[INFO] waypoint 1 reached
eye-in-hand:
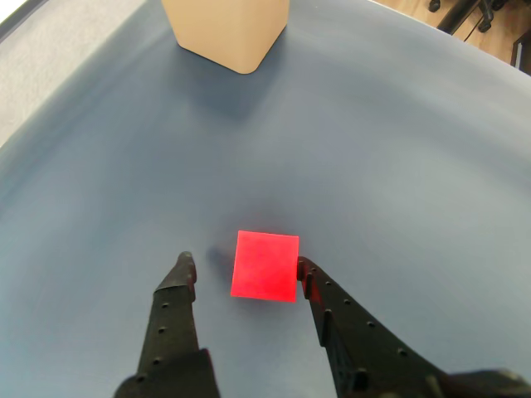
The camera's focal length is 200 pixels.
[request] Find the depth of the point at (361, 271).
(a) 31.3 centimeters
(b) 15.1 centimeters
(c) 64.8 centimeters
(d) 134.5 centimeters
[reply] b
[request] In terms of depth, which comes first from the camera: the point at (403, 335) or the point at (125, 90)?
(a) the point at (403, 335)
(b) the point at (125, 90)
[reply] a
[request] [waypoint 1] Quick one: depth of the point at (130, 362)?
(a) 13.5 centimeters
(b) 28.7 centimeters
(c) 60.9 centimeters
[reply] a
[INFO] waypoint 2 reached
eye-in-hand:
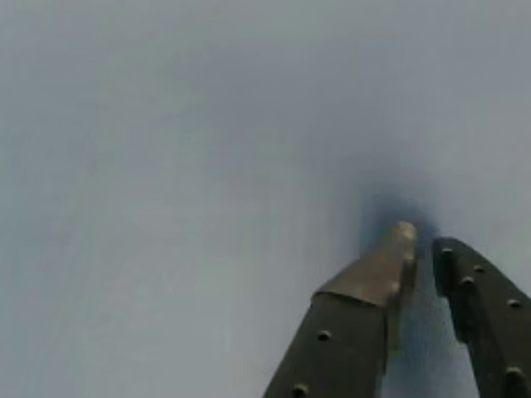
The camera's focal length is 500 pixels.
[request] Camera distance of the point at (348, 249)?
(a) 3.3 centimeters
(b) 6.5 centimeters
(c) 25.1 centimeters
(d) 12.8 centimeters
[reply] d
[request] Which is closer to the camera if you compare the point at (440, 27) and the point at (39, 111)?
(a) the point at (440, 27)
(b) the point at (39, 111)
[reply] a
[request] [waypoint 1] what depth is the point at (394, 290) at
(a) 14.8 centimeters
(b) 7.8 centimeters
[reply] a
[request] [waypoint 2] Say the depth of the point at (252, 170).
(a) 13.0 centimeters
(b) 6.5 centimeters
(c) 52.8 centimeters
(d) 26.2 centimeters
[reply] a
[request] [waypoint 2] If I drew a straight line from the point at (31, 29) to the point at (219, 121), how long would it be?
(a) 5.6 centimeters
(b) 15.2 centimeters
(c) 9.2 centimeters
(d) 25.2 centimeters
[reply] a
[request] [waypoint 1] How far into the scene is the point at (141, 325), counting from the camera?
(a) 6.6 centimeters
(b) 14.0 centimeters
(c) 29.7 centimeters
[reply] b
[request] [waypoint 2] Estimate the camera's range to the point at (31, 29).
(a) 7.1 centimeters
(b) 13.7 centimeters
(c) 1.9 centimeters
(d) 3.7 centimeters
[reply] b
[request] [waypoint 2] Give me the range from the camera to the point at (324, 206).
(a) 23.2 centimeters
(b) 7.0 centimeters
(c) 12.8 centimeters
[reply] c
